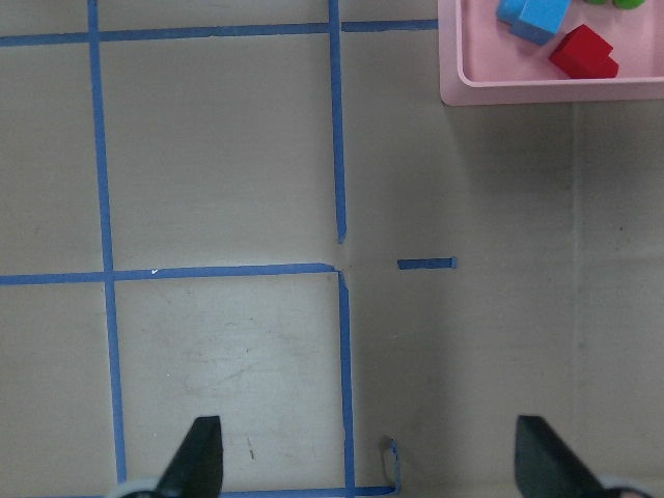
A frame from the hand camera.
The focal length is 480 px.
<question>Gripper needs to go left or right to reach the red block at pixel x=582, y=52?
A) left B) right</question>
<answer>B</answer>
<question>Tell me the gap between the fingertips and the blue block at pixel x=537, y=23.
A) 429 millimetres B) 158 millimetres C) 260 millimetres</question>
<answer>A</answer>
<question>How far forward is the red block at pixel x=582, y=52, measured from the fingertips along where the gripper points?
A) 316 millimetres B) 112 millimetres C) 531 millimetres D) 188 millimetres</question>
<answer>A</answer>
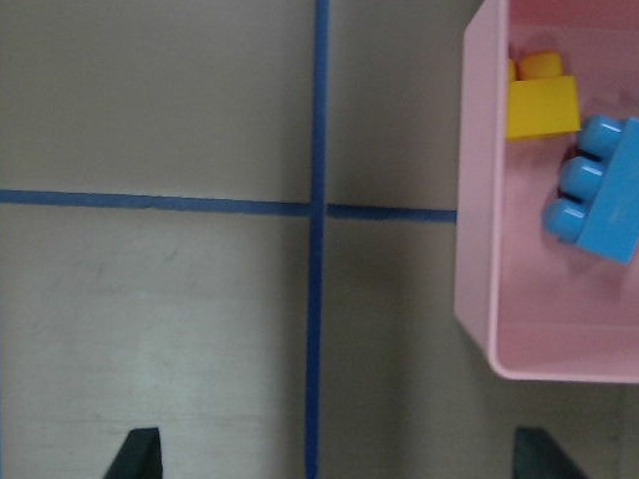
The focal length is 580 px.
<question>Gripper needs to go left or right to reach the box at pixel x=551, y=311?
A) left B) right</question>
<answer>B</answer>
<question>Tell me the gap between the fingertips and the blue block.
A) 578 millimetres B) 330 millimetres C) 188 millimetres</question>
<answer>B</answer>
<question>How far forward is the box, measured from the fingertips along where the gripper points?
A) 401 millimetres B) 284 millimetres</question>
<answer>B</answer>
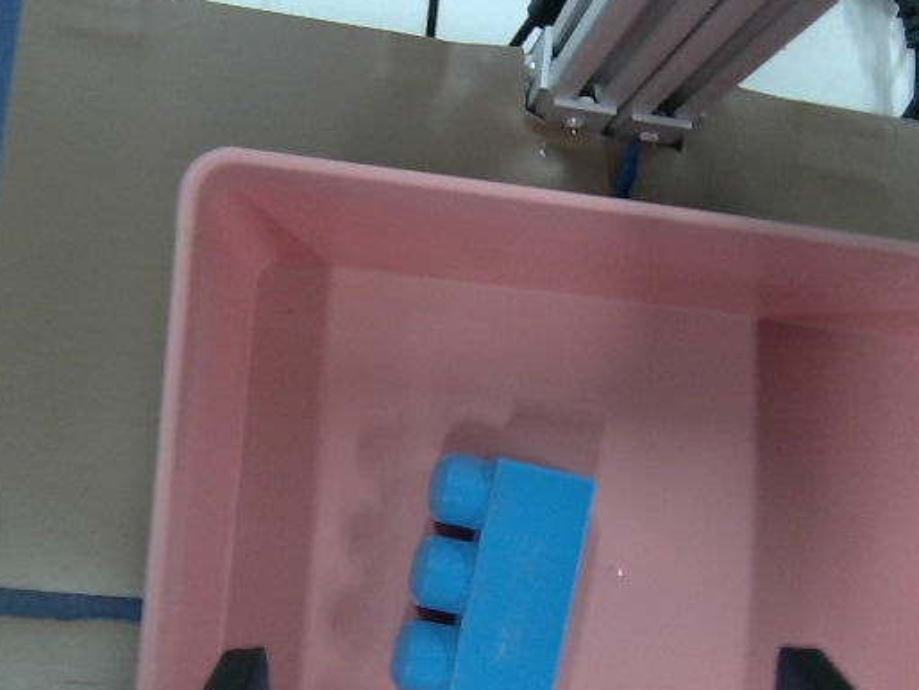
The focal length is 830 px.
<question>Gripper needs to go left or right to reach the box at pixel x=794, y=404?
A) left B) right</question>
<answer>B</answer>
<question>Tell me the gap between the fingertips and the blue block.
A) 139 millimetres B) 247 millimetres</question>
<answer>A</answer>
<question>How far forward is the box, measured from the fingertips along where the gripper points?
A) 348 millimetres B) 200 millimetres</question>
<answer>B</answer>
